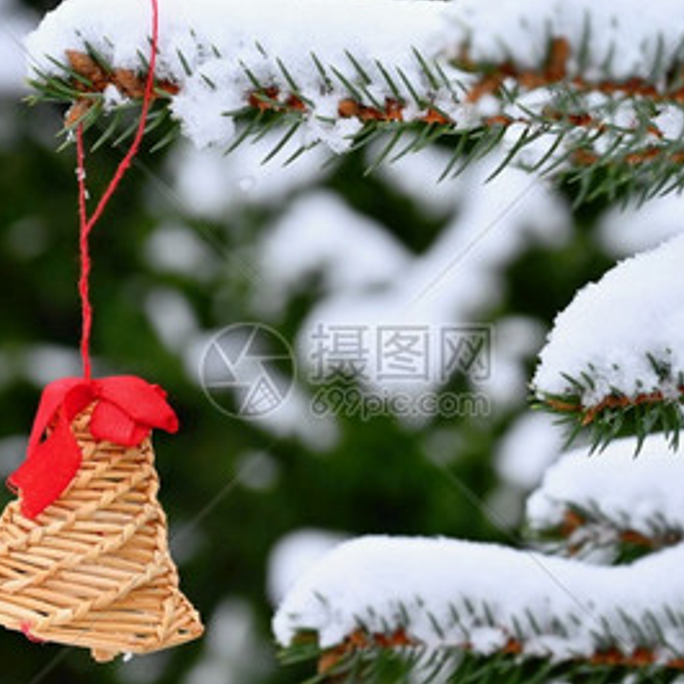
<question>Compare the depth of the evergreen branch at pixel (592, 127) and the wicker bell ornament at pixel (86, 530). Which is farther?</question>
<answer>the wicker bell ornament</answer>
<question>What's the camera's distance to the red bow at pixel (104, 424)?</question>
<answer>52.5 centimeters</answer>
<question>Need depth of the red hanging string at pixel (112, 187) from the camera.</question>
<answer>48.8 centimeters</answer>
